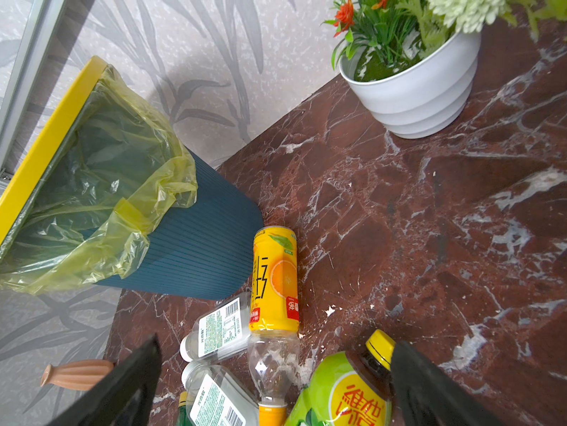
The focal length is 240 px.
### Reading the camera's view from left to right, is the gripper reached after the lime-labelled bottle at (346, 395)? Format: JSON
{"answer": "no"}

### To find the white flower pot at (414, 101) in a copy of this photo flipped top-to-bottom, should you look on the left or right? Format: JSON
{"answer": "right"}

